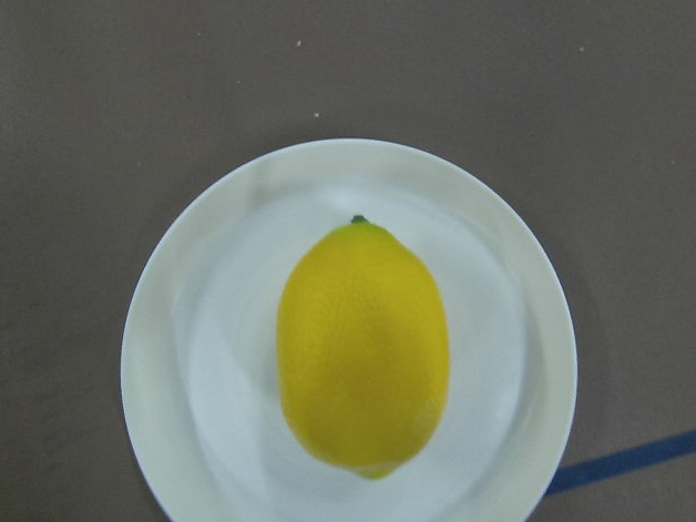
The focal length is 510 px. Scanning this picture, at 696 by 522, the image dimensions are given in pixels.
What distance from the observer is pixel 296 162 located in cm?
21.7

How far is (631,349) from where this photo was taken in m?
0.229

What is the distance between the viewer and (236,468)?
219 millimetres

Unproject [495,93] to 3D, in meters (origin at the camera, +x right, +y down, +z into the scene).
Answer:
(0.067, -0.076, 0.232)

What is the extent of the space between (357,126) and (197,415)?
0.470 feet

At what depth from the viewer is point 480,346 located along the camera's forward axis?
8.61 inches

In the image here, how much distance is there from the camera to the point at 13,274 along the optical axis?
0.228 m

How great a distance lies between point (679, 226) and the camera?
0.232 meters

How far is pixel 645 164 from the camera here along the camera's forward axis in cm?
23.2

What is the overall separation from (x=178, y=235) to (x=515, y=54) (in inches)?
6.66

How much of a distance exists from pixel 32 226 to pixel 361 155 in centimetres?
14.9

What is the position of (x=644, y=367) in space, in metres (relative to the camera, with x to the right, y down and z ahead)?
(0.133, 0.048, 0.229)

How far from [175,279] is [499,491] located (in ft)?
0.534

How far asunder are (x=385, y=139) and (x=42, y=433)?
20.0cm

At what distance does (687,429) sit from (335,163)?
0.641ft

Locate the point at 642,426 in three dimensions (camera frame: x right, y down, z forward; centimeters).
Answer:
(13.1, 7.4, 22.8)

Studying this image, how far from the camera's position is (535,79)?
0.763 ft

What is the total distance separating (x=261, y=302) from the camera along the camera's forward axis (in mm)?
221
